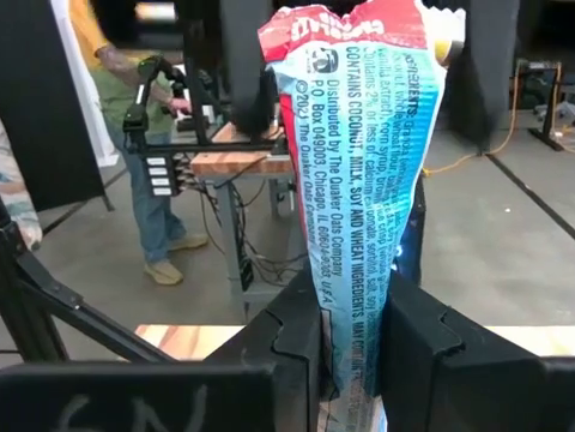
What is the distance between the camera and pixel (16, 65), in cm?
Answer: 266.5 cm
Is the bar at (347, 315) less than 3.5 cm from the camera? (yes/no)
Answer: no
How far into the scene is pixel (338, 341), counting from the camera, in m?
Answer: 0.082 m
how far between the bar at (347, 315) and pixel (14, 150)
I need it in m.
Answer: 3.422 m
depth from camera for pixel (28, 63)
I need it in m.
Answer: 2.689 m
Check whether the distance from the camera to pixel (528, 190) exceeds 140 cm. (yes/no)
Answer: yes
